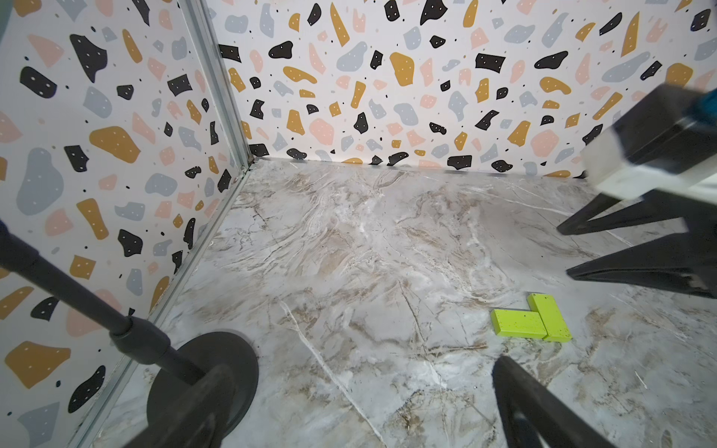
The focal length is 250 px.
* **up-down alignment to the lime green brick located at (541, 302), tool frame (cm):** 15 down
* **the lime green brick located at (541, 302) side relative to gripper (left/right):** right
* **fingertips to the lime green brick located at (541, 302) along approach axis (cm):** 21
